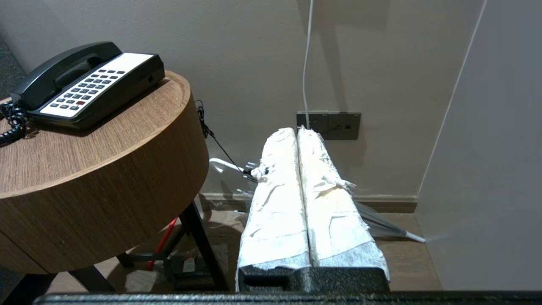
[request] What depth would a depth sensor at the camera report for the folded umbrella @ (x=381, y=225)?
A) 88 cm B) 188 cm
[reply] A) 88 cm
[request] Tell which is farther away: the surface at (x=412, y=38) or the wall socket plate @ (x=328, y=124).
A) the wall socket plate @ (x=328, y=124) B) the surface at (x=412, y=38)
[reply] A) the wall socket plate @ (x=328, y=124)
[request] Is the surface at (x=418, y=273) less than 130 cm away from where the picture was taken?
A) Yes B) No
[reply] A) Yes
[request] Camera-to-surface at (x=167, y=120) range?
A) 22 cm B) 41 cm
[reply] B) 41 cm
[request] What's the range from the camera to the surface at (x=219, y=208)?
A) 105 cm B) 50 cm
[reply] A) 105 cm
